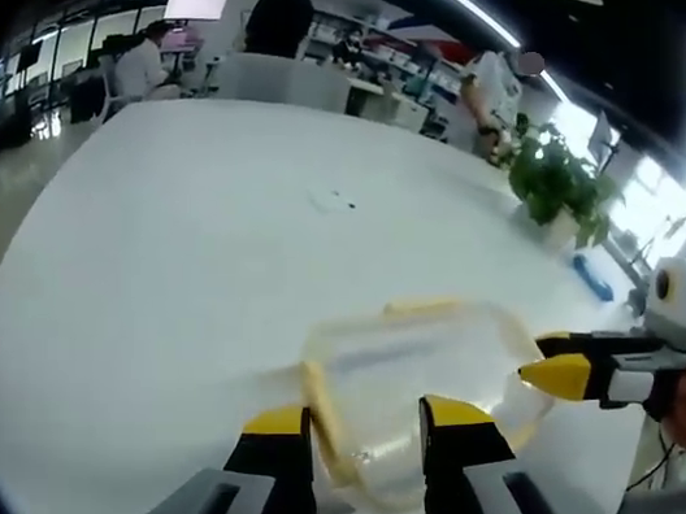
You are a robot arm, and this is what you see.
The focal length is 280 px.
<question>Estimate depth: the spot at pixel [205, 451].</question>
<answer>It's 123 mm away.</answer>
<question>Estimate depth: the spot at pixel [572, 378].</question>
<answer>It's 106 mm away.</answer>
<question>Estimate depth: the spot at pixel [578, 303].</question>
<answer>It's 430 mm away.</answer>
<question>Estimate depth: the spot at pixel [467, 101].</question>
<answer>It's 1196 mm away.</answer>
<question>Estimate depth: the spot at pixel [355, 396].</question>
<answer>It's 175 mm away.</answer>
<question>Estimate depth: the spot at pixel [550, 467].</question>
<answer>It's 152 mm away.</answer>
